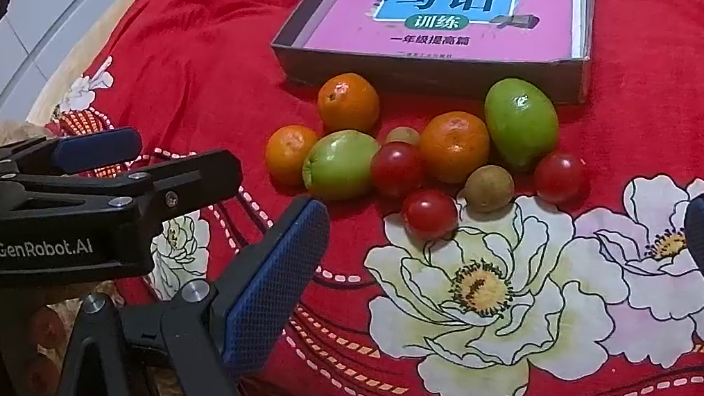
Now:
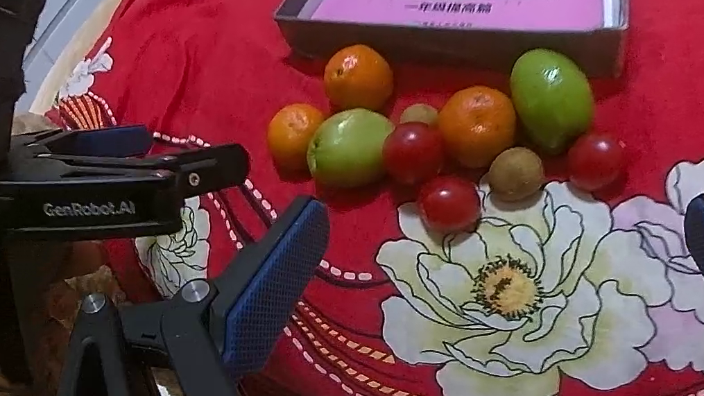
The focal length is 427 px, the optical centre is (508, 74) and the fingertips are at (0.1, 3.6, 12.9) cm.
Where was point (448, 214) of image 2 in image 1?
[428, 223]
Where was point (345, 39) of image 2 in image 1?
[337, 67]
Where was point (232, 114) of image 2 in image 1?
[231, 133]
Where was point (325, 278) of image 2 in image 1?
[318, 280]
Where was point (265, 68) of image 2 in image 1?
[262, 92]
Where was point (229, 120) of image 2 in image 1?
[228, 138]
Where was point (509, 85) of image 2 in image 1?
[483, 111]
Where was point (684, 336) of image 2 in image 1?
[640, 332]
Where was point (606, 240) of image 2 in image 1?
[569, 246]
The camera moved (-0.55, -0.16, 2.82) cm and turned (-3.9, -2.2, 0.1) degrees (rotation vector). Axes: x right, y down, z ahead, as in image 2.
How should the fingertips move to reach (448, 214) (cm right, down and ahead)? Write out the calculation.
Same point in image 1: (428, 223)
Lens distortion: too large to triangulate
Depth by eye: about 18.6 cm
Right of the camera: about -2.7 cm
Down from the camera: about 6.4 cm
From the fingertips = (right, down, depth) - fingertips = (-2.7, 6.4, 18.6) - (0.1, 3.6, 12.9) = (-2.8, 2.8, 5.7) cm
Between the fingers? no
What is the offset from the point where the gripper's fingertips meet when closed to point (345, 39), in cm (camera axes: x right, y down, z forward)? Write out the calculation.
Same point in image 1: (337, 67)
Lens distortion: too large to triangulate
Depth by eye: about 25.1 cm
Right of the camera: about -10.1 cm
Down from the camera: about -2.2 cm
From the fingertips = (right, down, depth) - fingertips = (-10.1, -2.2, 25.1) - (0.1, 3.6, 12.9) = (-10.2, -5.8, 12.2) cm
Between the fingers? no
